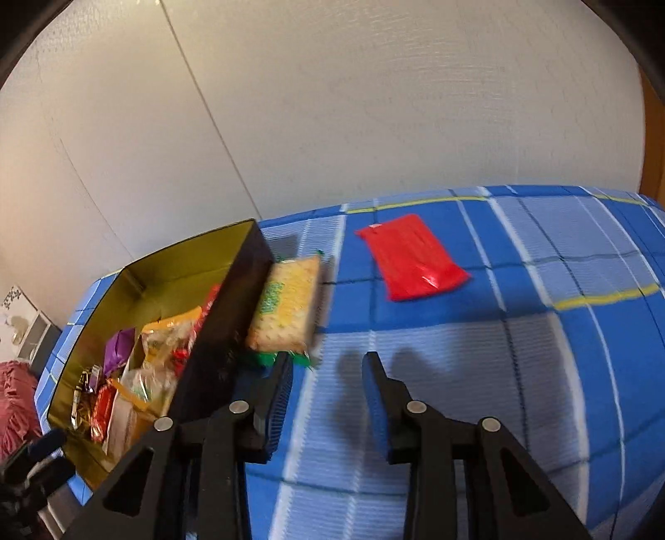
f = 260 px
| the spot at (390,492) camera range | 9.8 centimetres |
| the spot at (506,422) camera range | 10.0 centimetres |
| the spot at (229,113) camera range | 26.6 centimetres |
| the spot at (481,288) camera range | 16.5 centimetres |
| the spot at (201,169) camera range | 33.1 centimetres |
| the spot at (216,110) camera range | 26.2 centimetres |
